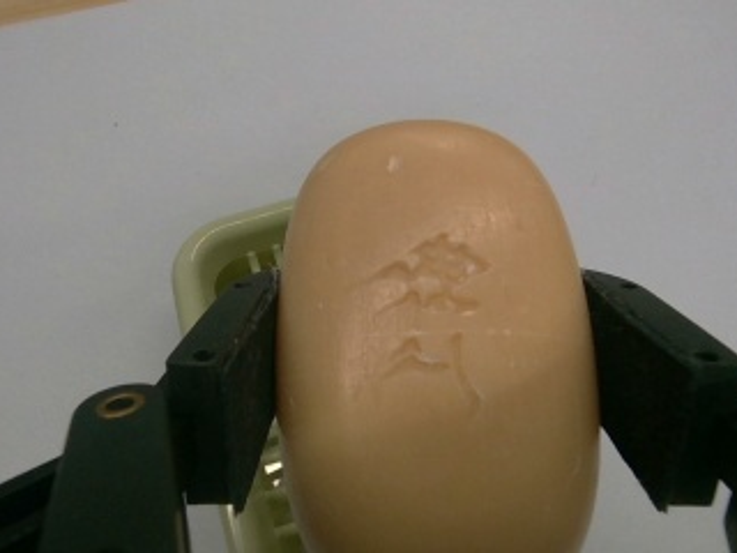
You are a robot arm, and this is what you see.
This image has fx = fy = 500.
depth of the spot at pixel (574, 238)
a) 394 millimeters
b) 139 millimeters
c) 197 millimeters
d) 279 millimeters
c
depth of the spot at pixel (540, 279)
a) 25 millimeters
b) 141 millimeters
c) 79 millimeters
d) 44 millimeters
c
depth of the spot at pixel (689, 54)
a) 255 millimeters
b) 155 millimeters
a
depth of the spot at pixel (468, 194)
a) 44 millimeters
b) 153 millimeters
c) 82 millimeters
c
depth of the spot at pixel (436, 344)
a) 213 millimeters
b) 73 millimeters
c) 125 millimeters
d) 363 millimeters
b
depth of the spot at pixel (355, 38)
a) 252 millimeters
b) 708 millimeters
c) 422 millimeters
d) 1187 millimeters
a
